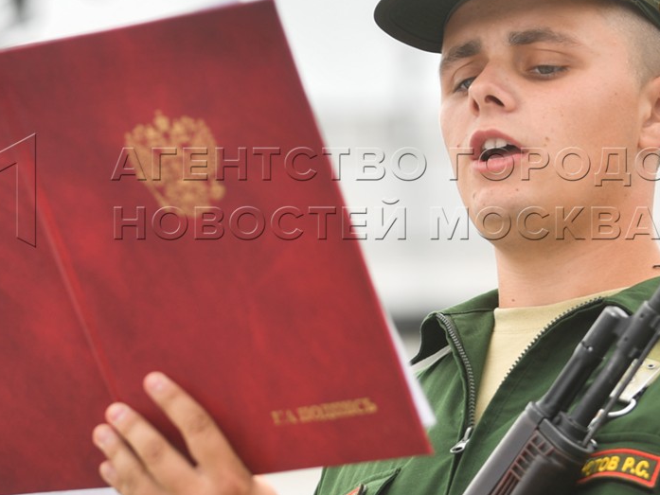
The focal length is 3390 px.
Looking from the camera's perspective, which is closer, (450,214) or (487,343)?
(487,343)

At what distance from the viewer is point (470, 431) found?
4.91 meters

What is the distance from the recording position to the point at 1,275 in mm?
3955

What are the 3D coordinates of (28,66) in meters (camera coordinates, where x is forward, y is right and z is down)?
(3.69, -0.33, -0.20)

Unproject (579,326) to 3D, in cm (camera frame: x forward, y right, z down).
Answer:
(485, 36, 11)

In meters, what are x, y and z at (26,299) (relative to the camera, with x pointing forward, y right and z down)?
(3.95, -0.35, 0.06)

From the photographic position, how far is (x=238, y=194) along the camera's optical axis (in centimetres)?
358

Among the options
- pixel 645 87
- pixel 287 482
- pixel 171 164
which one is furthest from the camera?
pixel 287 482

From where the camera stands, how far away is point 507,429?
15.6 ft

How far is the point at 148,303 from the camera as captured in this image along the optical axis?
377cm

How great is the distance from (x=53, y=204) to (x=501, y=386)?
124 centimetres

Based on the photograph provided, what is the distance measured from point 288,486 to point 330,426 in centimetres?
1744

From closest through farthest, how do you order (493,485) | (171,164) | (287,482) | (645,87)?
(171,164)
(493,485)
(645,87)
(287,482)

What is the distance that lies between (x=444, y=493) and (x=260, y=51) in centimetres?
148

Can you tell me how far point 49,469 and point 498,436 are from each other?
907 mm

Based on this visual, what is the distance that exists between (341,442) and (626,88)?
1481mm

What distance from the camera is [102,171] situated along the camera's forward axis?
370 cm

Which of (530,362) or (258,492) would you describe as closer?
(258,492)

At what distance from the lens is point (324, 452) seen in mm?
3743

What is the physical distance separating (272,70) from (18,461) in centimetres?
89

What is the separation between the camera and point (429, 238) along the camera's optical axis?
23911 millimetres

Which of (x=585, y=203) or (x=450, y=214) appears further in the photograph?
(x=450, y=214)

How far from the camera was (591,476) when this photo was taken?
428cm
